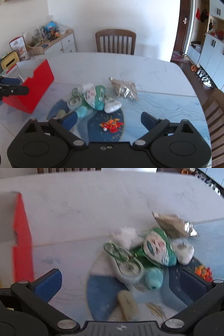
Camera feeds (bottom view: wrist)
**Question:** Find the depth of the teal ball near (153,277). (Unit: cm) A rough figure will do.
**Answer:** 29 cm.

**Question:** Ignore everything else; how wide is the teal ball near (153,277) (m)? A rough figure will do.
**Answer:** 0.03 m.

